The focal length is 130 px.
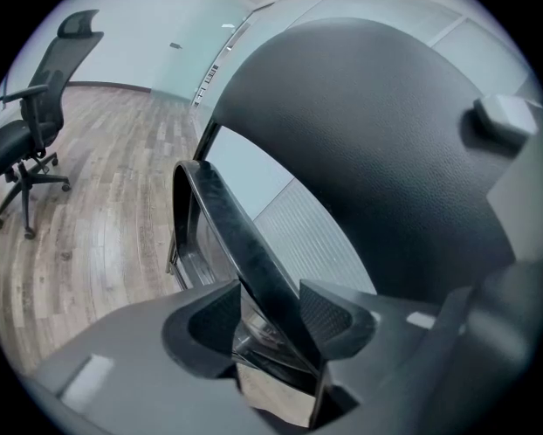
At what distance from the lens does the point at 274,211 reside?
0.711 metres

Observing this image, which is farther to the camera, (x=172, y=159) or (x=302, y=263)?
(x=172, y=159)

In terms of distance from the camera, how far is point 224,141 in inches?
40.34

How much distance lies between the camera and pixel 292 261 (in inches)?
25.87

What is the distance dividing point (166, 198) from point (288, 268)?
950mm

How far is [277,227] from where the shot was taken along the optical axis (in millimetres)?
710

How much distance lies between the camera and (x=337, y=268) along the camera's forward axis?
507 mm

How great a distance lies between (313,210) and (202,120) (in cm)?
193.3

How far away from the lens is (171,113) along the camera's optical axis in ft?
4.563

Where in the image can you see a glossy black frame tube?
(222, 214)

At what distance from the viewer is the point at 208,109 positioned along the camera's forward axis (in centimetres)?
129.9

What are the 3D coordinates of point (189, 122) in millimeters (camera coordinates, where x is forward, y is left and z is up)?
(1568, 1253, 1459)

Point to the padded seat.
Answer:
(369, 144)

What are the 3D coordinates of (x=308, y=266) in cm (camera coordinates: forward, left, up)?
(60.0, -18.0, -24.0)

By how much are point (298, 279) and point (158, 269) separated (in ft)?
2.457

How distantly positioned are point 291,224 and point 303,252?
15.0 centimetres

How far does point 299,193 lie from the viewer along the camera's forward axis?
0.600 m

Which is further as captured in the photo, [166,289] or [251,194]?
[251,194]
